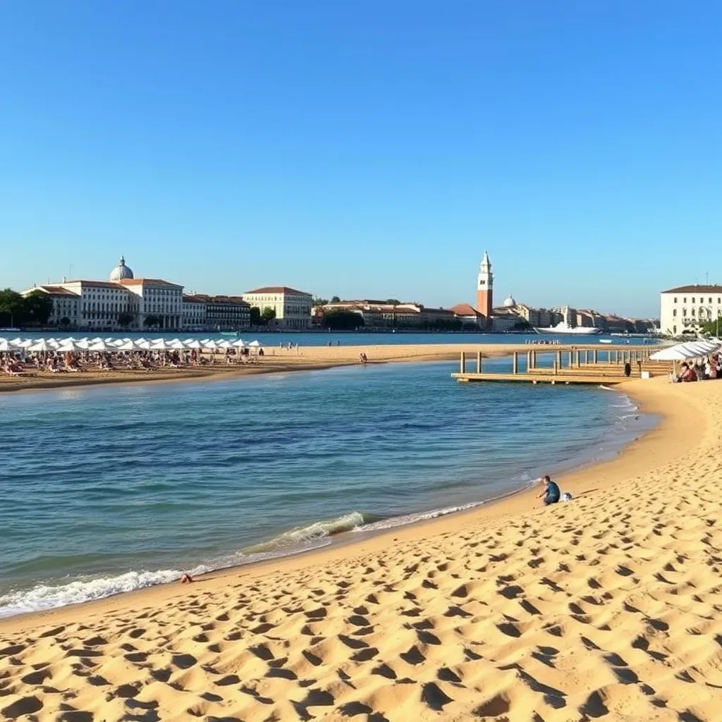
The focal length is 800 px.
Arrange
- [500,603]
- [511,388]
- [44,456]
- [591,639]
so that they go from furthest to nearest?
1. [511,388]
2. [44,456]
3. [500,603]
4. [591,639]

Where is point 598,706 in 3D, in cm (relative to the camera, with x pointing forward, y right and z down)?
(321, 96, 140)

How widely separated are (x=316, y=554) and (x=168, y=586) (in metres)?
1.73

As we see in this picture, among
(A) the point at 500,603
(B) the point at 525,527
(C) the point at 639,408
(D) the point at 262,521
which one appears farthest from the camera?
(C) the point at 639,408

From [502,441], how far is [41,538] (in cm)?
1192

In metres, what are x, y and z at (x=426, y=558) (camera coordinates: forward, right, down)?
(6.93, 0.57, 1.72)

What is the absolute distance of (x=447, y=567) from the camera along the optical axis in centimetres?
628

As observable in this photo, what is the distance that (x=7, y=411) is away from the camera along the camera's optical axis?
25906 millimetres

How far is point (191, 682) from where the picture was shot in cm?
386

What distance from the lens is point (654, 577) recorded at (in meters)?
5.22

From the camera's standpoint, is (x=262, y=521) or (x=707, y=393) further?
(x=707, y=393)

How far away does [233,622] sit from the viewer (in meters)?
5.19

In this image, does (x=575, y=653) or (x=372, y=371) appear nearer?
(x=575, y=653)

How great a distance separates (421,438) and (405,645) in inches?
636

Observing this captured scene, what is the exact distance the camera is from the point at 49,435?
20.4 meters

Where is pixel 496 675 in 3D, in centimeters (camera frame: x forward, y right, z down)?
(358, 61, 142)

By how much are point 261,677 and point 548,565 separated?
2.72 m

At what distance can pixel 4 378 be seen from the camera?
122 ft

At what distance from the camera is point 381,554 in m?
7.86

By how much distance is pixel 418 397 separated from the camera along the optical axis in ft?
111

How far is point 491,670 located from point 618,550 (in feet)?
9.39

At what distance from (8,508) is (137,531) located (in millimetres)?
2730
